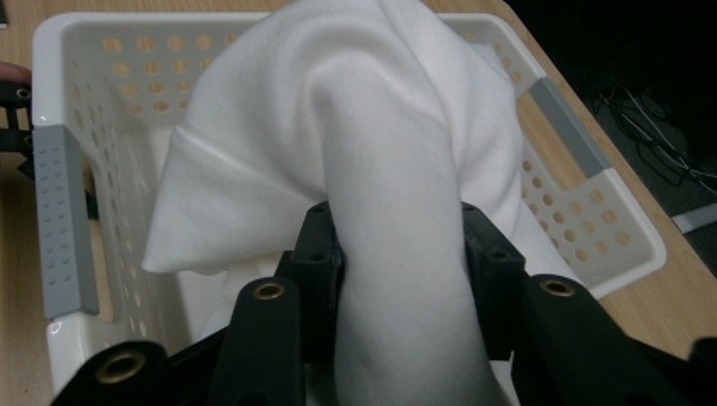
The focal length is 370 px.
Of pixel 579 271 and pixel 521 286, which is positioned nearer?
pixel 521 286

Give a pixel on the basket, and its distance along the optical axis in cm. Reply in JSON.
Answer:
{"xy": [51, 51], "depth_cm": 16.4}

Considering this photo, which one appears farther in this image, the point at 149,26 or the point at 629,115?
the point at 629,115

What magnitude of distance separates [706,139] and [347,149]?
90.10 inches

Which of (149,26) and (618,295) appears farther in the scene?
(618,295)

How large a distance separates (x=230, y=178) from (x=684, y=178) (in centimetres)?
210.6

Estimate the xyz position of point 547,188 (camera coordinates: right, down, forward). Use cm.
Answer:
(14.2, -1.2, 27.3)

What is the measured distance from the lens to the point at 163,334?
0.640 feet

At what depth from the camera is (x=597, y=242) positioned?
24.6 cm

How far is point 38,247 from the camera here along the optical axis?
19.8 centimetres

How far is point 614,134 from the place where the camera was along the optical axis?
1.605 m

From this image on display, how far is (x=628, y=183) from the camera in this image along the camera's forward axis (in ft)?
1.232

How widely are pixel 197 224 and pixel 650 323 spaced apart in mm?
356

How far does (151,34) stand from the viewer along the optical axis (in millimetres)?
196

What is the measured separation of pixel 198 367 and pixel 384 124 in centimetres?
6.0

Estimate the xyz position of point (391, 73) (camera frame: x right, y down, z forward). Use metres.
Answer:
(0.008, -0.031, 0.087)

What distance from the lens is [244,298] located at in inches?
2.65

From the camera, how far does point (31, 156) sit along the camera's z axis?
0.186m

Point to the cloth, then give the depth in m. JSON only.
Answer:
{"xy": [364, 153], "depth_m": 0.080}
